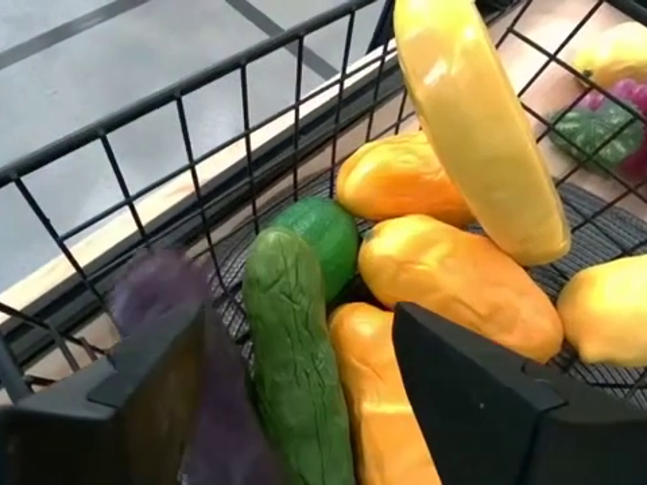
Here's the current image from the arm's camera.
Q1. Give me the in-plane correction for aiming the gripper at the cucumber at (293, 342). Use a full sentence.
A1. Getting the TCP in line with the cucumber at (293, 342) takes 1 mm left and 39 mm down.

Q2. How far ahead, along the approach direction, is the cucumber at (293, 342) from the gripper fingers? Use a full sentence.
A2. For the fingertips to be even with the cucumber at (293, 342), the arm must advance 52 mm.

